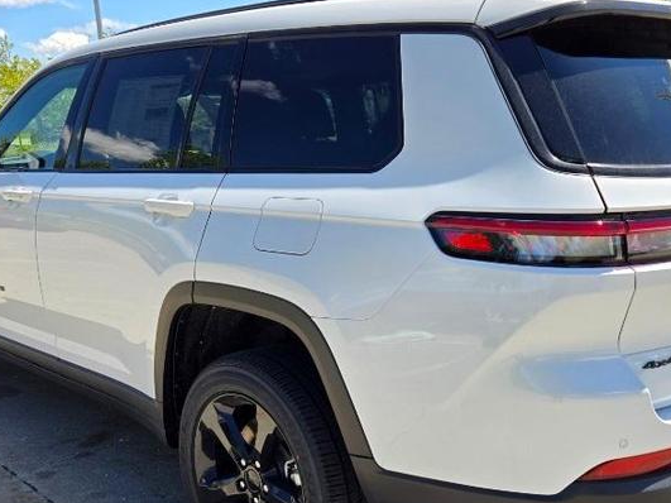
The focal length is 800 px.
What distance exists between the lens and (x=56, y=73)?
152 inches

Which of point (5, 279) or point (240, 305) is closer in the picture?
point (240, 305)

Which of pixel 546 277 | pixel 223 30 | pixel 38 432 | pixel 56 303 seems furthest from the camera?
pixel 38 432

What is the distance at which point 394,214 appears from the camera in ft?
6.79

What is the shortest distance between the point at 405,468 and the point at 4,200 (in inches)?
101

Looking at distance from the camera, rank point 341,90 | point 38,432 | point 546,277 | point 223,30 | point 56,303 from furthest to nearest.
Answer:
1. point 38,432
2. point 56,303
3. point 223,30
4. point 341,90
5. point 546,277

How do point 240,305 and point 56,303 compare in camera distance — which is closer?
point 240,305

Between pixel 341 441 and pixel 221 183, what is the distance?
0.94 m

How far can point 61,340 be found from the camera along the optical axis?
353 cm

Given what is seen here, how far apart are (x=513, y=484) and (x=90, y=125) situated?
2.41m

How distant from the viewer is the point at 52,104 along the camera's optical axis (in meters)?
3.82

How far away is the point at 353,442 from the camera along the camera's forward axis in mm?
2212

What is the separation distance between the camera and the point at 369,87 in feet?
7.72

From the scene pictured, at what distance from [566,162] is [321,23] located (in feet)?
3.36

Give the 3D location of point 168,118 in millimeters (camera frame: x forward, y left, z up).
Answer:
(3065, 623, 496)

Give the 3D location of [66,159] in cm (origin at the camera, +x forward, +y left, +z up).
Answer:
(354, 116, 39)

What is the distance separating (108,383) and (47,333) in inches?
21.2

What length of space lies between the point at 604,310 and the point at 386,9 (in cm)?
113

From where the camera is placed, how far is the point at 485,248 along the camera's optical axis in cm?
191

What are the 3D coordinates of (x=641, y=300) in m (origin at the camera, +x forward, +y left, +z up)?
(1.83, -0.71, -0.11)

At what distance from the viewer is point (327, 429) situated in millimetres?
2326

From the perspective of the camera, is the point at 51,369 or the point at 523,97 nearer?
the point at 523,97

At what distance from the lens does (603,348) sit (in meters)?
1.84
